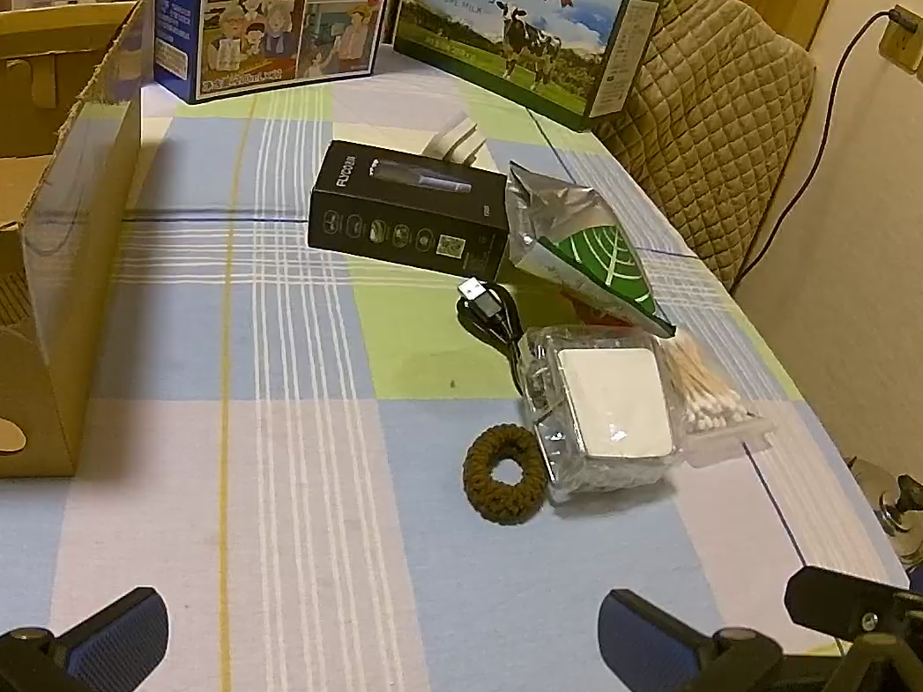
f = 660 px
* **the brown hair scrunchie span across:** 40mm.
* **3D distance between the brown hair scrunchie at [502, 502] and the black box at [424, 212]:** 199mm.
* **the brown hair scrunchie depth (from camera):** 289mm.
